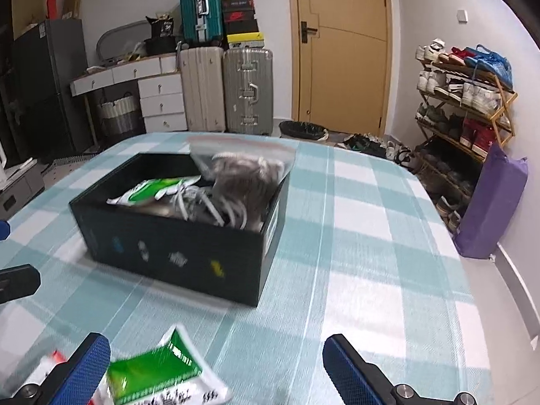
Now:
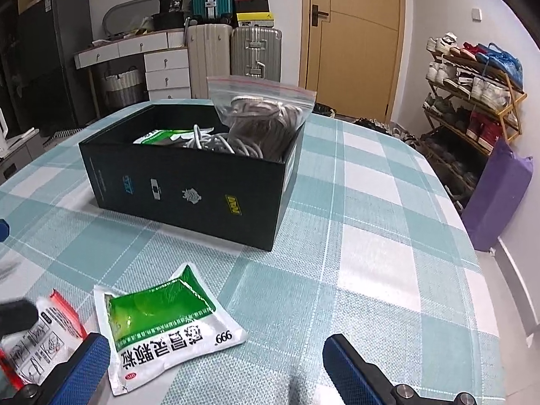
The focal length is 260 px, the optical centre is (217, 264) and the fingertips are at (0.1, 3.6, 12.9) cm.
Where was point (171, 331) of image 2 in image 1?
[162, 391]
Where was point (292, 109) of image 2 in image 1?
[273, 164]
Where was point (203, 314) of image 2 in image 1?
[191, 376]
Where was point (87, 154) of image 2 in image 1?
[77, 213]
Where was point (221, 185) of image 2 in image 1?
[204, 250]
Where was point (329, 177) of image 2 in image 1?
[318, 217]
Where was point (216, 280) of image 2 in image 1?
[203, 341]
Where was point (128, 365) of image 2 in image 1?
out of view
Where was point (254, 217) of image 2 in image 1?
[237, 280]
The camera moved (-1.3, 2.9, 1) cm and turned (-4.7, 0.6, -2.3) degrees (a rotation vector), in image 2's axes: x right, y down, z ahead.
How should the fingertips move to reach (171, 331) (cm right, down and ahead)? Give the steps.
Match in image 1: (162, 391)
Lens distortion: too large to triangulate
Depth ≈ 14.3 cm
Right of the camera = (x − centre x) × depth ÷ focal length = (171 − 217) × 14.3 ÷ 260 = -2.5 cm
Down from the camera = (y − centre y) × depth ÷ focal length = (331 − 264) × 14.3 ÷ 260 = 3.7 cm
From the fingertips = (right, down, depth) − fingertips = (-2.5, 3.7, 14.3) − (0.1, 3.6, 12.9) = (-2.6, 0.1, 1.4) cm
Would closing now pinch that exact spot? maybe
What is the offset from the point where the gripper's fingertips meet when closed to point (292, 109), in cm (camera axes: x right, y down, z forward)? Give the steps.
Match in image 1: (273, 164)
Lens distortion: too large to triangulate
Depth ≈ 16.0 cm
Right of the camera ≈ 5.5 cm
Down from the camera ≈ -11.4 cm
From the fingertips = (right, down, depth) − fingertips = (5.5, -11.4, 16.0) − (0.1, 3.6, 12.9) = (5.4, -15.0, 3.1) cm
Would closing now pinch that exact spot? no
